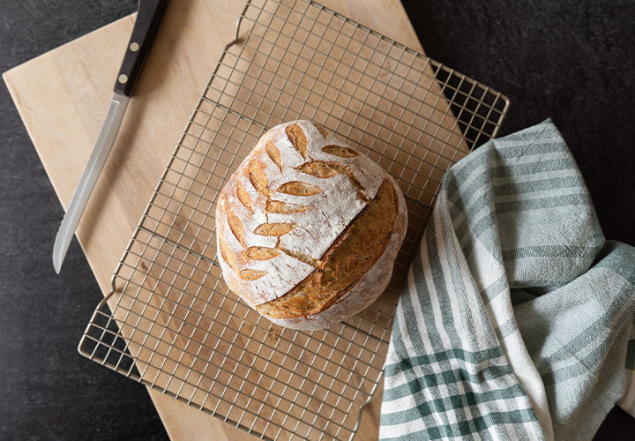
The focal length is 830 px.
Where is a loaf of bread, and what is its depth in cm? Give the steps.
Location: (308, 227)
Edges: (301, 121), (315, 327)
Size in the image = sqrt((315 - 301)^2 + (327 - 121)^2) = 206 px
Real size ≈ 21.0 cm
Depth = focal length * real size / size in the image = 830 * 21.0 / 206 = 84.6 cm
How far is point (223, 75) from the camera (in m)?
0.958
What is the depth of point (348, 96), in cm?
95.5
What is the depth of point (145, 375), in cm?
94.5
